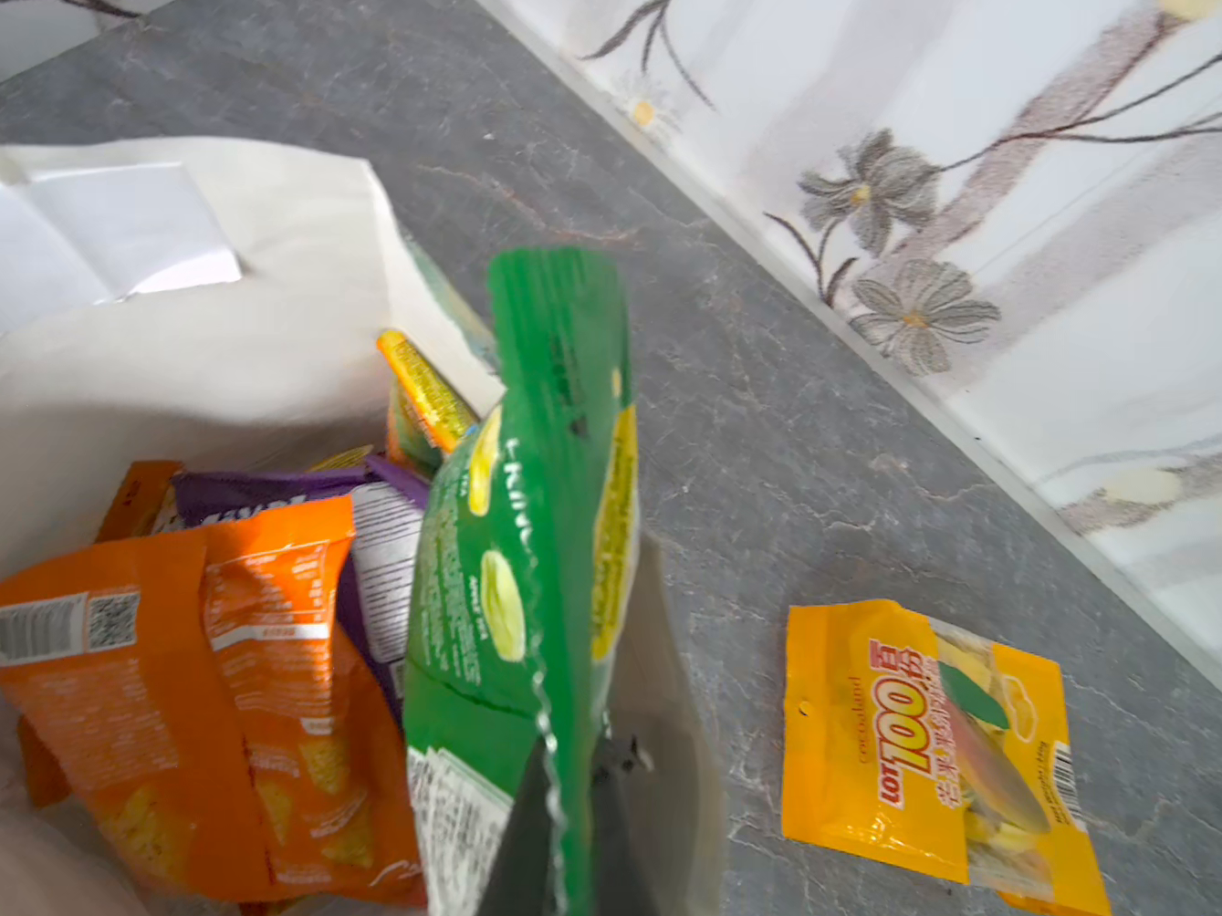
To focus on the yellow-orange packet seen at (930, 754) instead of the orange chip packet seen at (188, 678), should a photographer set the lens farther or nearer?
farther
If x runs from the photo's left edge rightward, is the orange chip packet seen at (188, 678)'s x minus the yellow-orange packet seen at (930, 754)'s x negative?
yes
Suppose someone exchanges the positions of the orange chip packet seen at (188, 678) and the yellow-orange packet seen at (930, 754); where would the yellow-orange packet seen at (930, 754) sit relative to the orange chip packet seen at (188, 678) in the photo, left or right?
left
